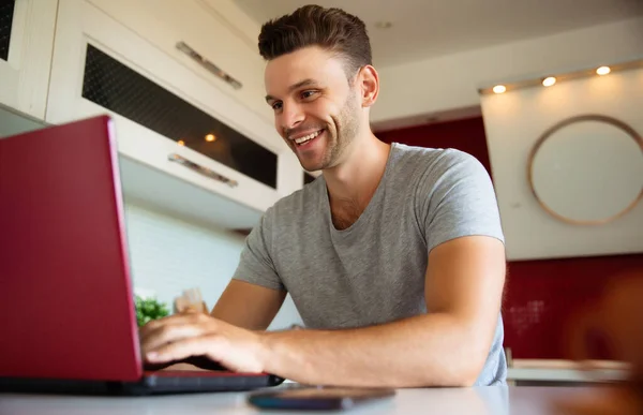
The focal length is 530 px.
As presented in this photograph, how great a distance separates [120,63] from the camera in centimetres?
173

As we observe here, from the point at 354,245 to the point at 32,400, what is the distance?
761 millimetres

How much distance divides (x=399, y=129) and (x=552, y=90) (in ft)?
3.15

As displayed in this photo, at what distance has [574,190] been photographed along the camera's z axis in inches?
101

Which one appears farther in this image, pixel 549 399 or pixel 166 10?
pixel 166 10

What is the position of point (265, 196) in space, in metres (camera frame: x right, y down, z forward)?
(-0.26, -0.05, 2.45)

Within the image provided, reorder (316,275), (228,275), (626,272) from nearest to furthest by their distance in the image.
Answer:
(626,272), (316,275), (228,275)

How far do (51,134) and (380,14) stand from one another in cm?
244

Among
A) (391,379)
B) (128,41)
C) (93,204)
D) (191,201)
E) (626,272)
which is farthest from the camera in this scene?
(191,201)

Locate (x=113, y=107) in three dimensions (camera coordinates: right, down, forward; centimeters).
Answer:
(-66, -32, 167)

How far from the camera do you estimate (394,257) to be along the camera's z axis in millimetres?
1084

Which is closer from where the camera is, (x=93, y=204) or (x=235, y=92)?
(x=93, y=204)

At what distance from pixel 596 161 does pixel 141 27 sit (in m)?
2.10

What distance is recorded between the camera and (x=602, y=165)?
2.51m

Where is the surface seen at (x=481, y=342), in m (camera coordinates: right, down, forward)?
(0.22, 0.19, 0.73)

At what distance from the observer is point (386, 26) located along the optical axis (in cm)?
275

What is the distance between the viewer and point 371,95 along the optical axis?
4.58 ft

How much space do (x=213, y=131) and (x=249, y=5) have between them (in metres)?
0.78

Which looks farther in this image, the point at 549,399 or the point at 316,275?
the point at 316,275

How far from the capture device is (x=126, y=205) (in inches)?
87.2

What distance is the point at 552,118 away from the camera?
2.62 metres

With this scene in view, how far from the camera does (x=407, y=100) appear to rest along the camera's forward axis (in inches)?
123

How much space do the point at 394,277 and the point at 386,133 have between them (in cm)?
237
